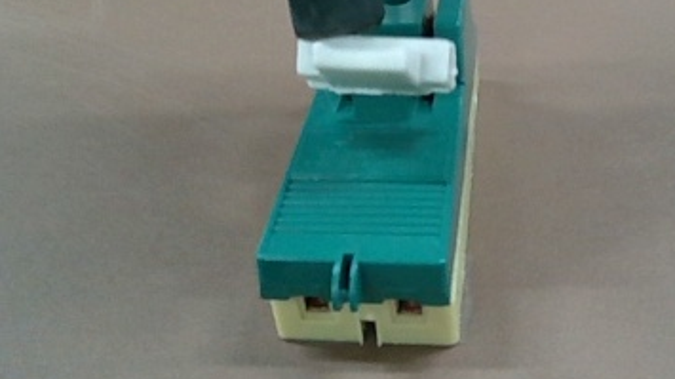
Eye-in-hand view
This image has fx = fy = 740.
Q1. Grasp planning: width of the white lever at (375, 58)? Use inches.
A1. 0.6 inches

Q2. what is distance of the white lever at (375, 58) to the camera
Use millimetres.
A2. 181 millimetres

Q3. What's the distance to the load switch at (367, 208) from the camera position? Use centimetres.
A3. 17.4 centimetres

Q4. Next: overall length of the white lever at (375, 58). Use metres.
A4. 0.041 metres

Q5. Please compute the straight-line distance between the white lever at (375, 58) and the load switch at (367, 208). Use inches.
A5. 1.5 inches

